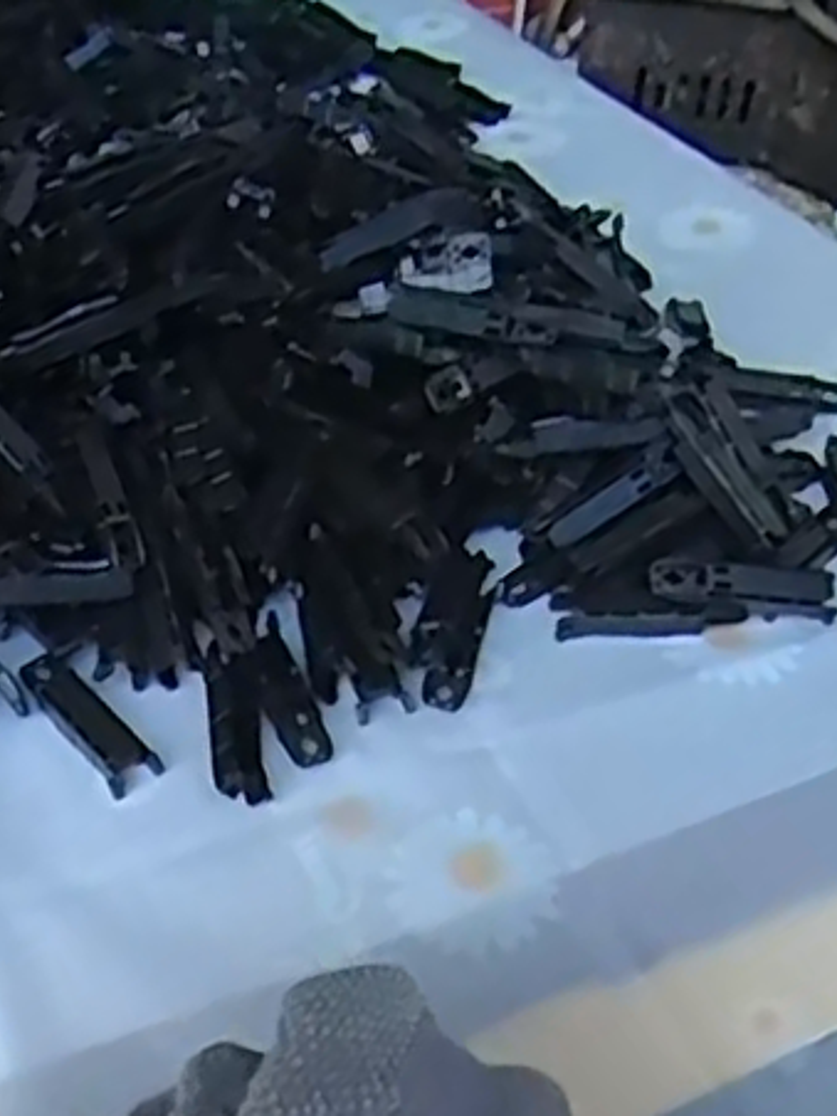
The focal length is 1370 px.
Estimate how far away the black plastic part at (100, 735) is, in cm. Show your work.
Opposite edges: (22, 666), (128, 790)
Actual span ≈ 5.4 cm
Span in the image = √((128 - 22)² + (790 - 666)²) = 163 px
Distance = focal length × actual span / span in the image = 1370 × 5.4 / 163 = 45.4 cm
